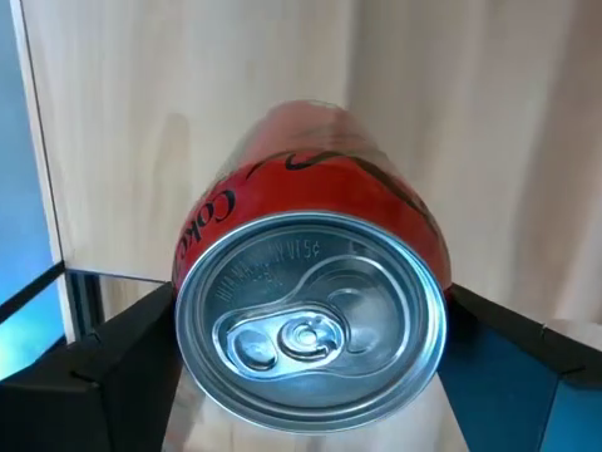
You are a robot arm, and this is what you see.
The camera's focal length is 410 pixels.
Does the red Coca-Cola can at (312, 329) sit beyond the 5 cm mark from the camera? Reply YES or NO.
YES.
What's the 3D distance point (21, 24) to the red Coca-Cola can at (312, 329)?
27.2 cm.
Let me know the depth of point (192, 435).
38.7 cm.
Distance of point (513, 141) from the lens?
26.1 cm.
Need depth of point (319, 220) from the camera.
7.5 cm.
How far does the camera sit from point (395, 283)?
8.0 cm.
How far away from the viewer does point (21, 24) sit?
23.5 cm.
